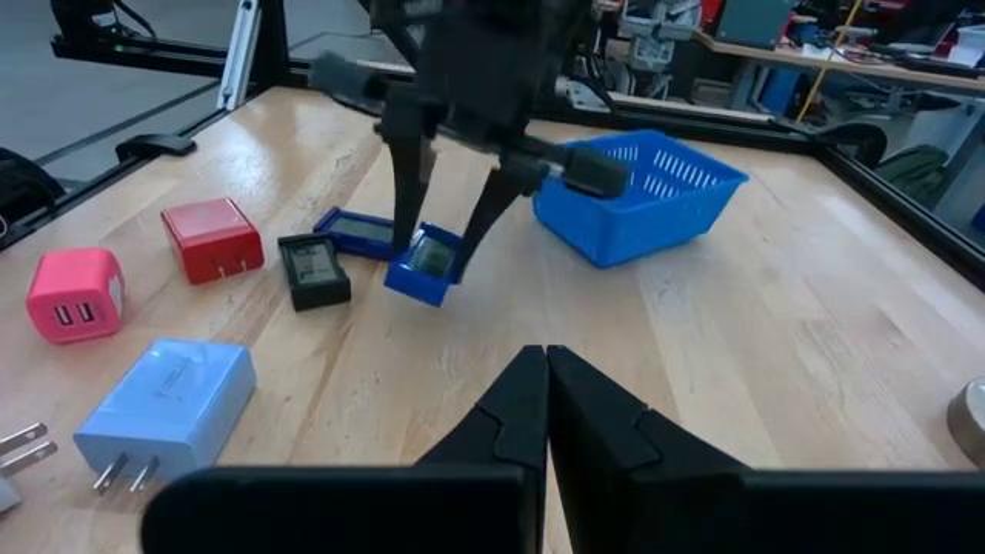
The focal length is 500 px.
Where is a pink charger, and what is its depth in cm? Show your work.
Pixel: (77, 285)
Edge pixels: (70, 249), (80, 339)
Apparent size = sqrt((80 - 70)^2 + (339 - 249)^2) = 91 px
True size: about 4.8 cm
Distance from the camera = focal length * true size / apparent size = 500 * 4.8 / 91 = 26.4 cm
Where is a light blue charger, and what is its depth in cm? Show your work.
Pixel: (151, 436)
Edge pixels: (124, 378), (215, 458)
Apparent size = sqrt((215 - 124)^2 + (458 - 378)^2) = 121 px
True size: about 5.0 cm
Distance from the camera = focal length * true size / apparent size = 500 * 5.0 / 121 = 20.7 cm
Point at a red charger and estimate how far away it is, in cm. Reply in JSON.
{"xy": [213, 236], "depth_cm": 30.3}
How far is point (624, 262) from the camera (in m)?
0.384
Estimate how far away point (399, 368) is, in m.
0.270
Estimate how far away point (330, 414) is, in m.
0.240
